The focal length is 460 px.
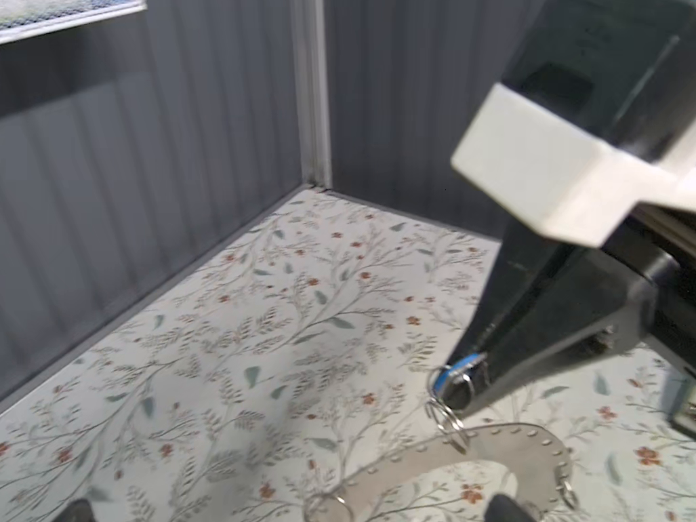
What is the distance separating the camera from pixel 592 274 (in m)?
0.157

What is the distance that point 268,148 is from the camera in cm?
80.2

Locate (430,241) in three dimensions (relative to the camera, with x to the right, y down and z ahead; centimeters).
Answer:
(11.9, -2.7, 71.6)

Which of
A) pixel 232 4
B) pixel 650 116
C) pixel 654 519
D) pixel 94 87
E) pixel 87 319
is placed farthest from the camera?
pixel 232 4

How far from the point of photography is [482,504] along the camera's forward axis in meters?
0.408

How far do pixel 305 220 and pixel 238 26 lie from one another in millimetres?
298

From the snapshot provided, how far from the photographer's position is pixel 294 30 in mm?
769

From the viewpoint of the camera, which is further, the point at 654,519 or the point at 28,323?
the point at 28,323

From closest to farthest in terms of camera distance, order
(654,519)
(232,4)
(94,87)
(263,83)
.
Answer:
(654,519) → (94,87) → (232,4) → (263,83)

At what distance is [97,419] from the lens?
0.465m

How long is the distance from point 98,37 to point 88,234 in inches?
8.72

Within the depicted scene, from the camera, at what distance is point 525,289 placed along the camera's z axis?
6.74 inches

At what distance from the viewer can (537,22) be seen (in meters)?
0.101

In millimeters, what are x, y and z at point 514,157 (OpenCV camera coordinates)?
(35, -21, 106)

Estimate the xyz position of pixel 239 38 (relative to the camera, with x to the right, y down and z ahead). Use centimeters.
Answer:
(-16.7, -31.4, 67.3)

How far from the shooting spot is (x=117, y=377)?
20.07 inches

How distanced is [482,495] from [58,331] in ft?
1.700

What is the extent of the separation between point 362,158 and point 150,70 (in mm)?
415

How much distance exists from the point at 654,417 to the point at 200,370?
0.464m

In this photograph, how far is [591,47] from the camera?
9.4cm

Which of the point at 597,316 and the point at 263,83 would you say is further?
the point at 263,83

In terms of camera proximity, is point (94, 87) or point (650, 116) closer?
point (650, 116)

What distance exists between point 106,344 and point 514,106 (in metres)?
0.582
